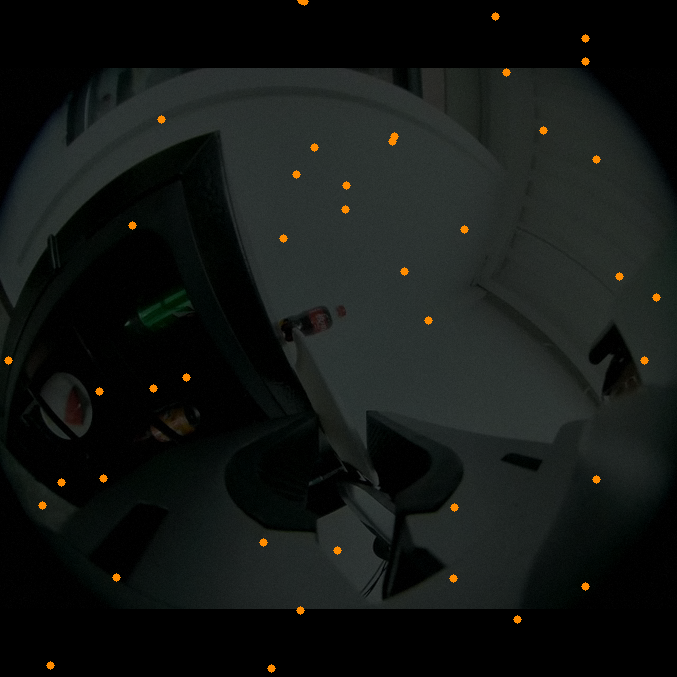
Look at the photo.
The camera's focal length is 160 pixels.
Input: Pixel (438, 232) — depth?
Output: 22.8in.
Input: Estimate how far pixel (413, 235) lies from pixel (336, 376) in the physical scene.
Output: 26.6in.
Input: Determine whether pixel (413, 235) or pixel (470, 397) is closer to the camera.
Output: Pixel (413, 235).
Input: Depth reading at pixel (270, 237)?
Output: 13.4in.
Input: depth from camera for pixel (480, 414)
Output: 22.7in.
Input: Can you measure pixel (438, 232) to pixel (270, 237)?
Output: 27.2in.
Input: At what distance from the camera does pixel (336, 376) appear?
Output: 27.6in.
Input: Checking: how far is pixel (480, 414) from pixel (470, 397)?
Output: 3.9in.
